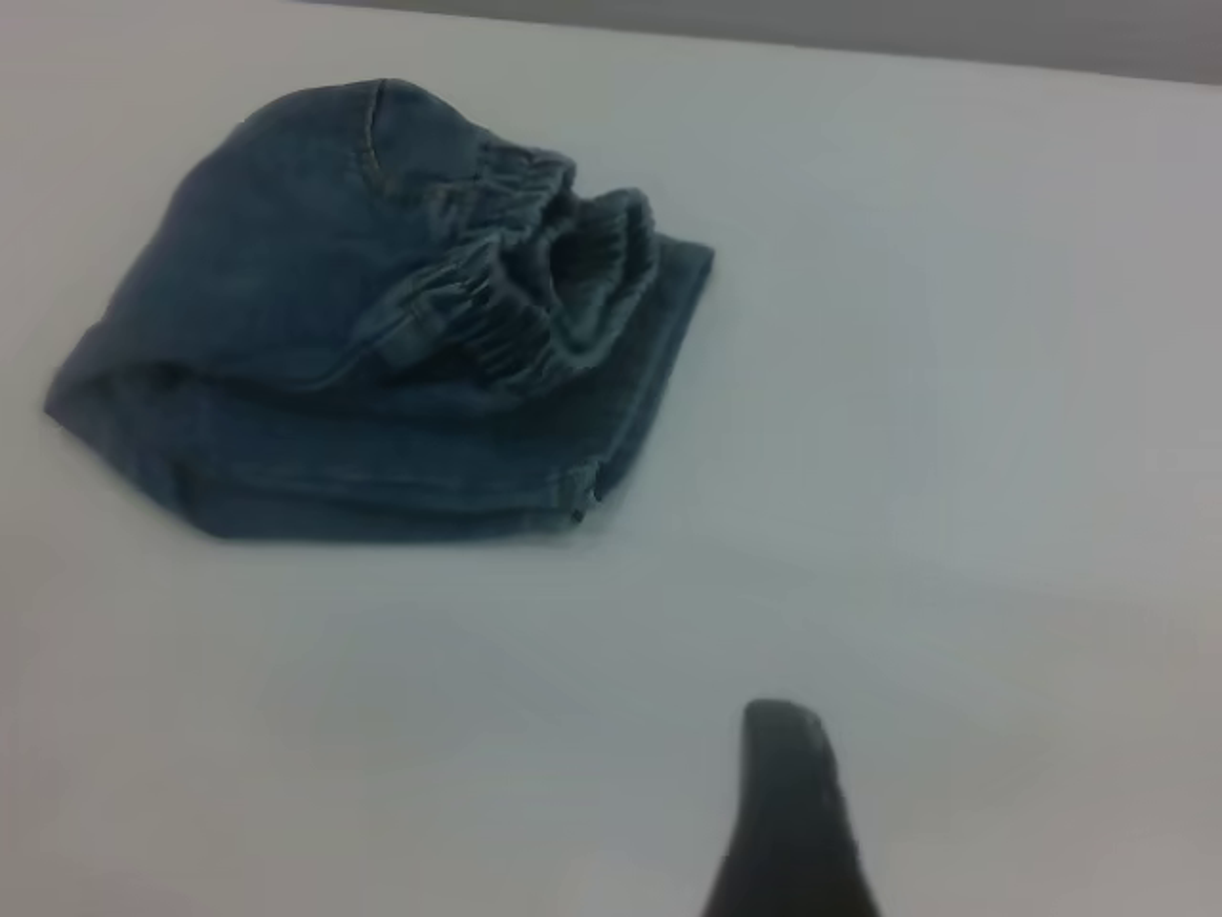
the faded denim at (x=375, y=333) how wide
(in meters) 0.258 meters.
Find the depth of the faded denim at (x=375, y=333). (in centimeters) 49.9 centimeters.
